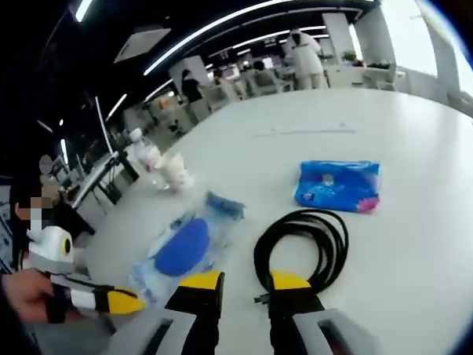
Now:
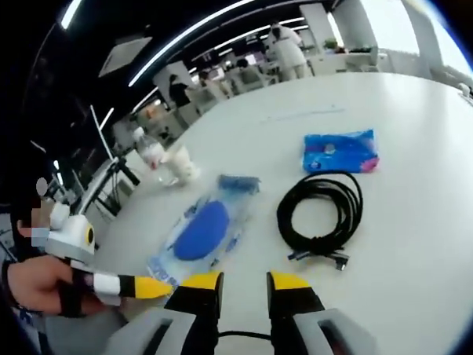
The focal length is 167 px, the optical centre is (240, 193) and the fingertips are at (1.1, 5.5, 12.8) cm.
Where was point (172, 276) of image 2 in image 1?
[149, 287]
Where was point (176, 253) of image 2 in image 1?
[157, 265]
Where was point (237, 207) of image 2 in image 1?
[220, 230]
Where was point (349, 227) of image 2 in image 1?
[328, 275]
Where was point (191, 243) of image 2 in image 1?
[171, 258]
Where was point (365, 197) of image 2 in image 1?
[353, 242]
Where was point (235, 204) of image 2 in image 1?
[219, 226]
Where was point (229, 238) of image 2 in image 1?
[204, 263]
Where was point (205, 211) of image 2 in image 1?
[189, 227]
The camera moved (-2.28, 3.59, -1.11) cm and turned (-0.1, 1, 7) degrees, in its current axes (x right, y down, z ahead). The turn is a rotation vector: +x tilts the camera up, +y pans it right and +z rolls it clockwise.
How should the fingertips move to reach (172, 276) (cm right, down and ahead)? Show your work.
Match in image 1: (149, 287)
Lens distortion: too large to triangulate
Depth by eye ≈ 19.7 cm
Right of the camera ≈ -9.5 cm
Down from the camera ≈ 11.5 cm
Offset = (right, down, depth) - fingertips = (-9.5, 11.5, 19.7) - (1.1, 5.5, 12.8) = (-10.6, 6.0, 6.9) cm
Would the fingertips close on that exact spot? no
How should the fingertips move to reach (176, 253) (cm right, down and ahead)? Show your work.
Match in image 1: (157, 265)
Lens distortion: too large to triangulate
Depth by eye ≈ 23.0 cm
Right of the camera ≈ -9.7 cm
Down from the camera ≈ 9.1 cm
Offset = (right, down, depth) - fingertips = (-9.7, 9.1, 23.0) - (1.1, 5.5, 12.8) = (-10.8, 3.6, 10.2) cm
Would the fingertips close on that exact spot? no
